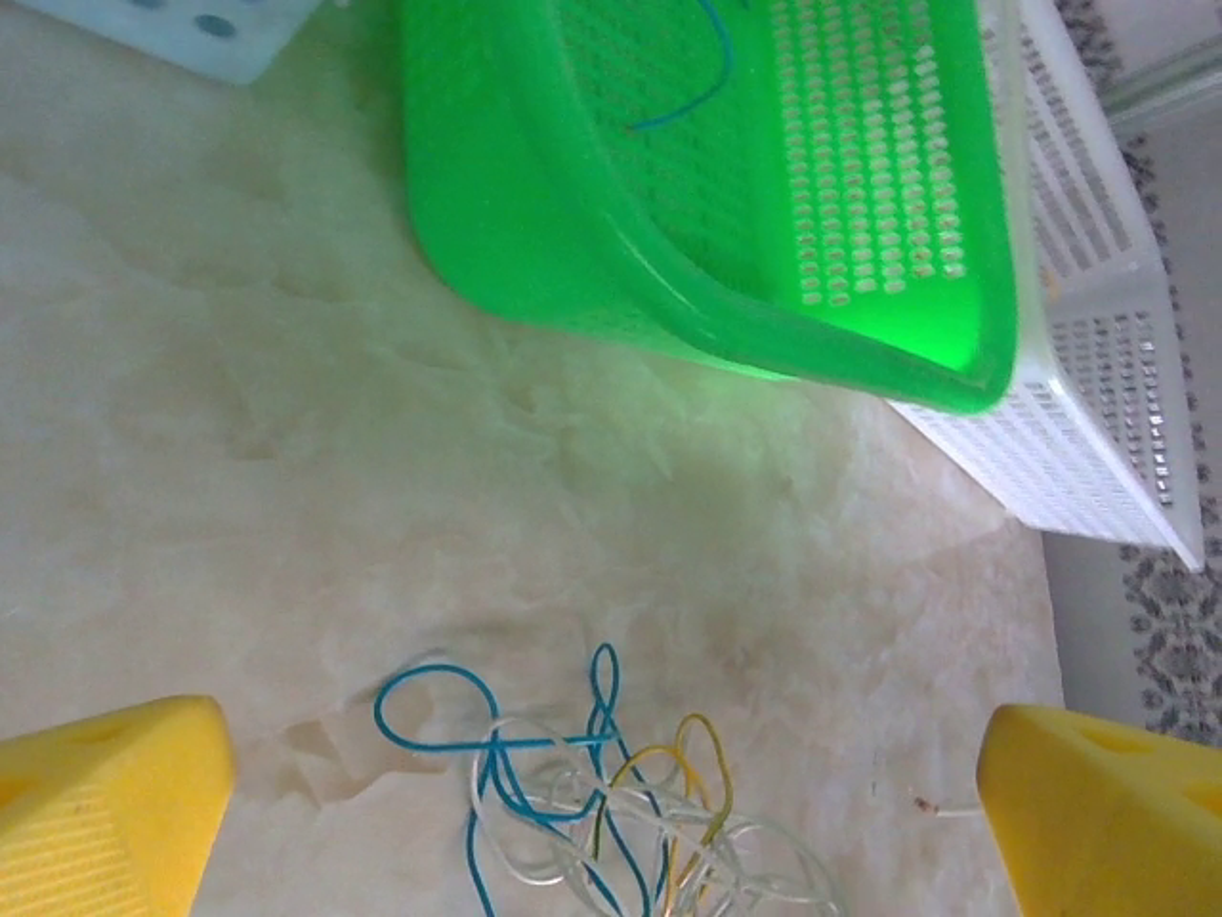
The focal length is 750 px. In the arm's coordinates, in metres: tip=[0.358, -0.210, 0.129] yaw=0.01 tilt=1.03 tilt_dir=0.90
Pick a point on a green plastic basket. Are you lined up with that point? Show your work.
Green plastic basket: at (808, 224)
Where the gripper would land if lowered straight down: (243, 706)
Gap right in the image ≈ 0.216 m
Gap up in the image ≈ 0.212 m
Image right, in the arm's axes = (cos(yaw), sin(yaw)) = (cos(0.01), sin(0.01)) = (1.000, 0.010)
Image up, in the arm's axes = (-sin(yaw), cos(yaw)) = (-0.010, 1.000)
Move = gap right * image right + gap up * image up = 0.216 * (1.000, 0.010) + 0.212 * (-0.010, 1.000) = (0.214, 0.214) m
Target = tip + move = (0.358, -0.210) + (0.214, 0.214) = (0.572, 0.004) m
Length of the move = sqrt(0.214^2 + 0.214^2) = 0.303 m
Lined up (within 0.02 m)? 0.303 >= 0.02, so no
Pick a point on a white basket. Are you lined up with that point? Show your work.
White basket: at (1083, 449)
Where the gripper would land if lowered straight down: (243, 706)
Gap right in the image ≈ 0.344 m
Gap up in the image ≈ 0.116 m
Image right, in the arm's axes = (cos(yaw), sin(yaw)) = (cos(0.01), sin(0.01)) = (1.000, 0.010)
Image up, in the arm's axes = (-sin(yaw), cos(yaw)) = (-0.010, 1.000)
Move = gap right * image right + gap up * image up = 0.344 * (1.000, 0.010) + 0.116 * (-0.010, 1.000) = (0.343, 0.119) m
Target = tip + move = (0.358, -0.210) + (0.343, 0.119) = (0.701, -0.091) m
Length of the move = sqrt(0.343^2 + 0.119^2) = 0.363 m
Lined up (within 0.02 m)? 0.363 >= 0.02, so no
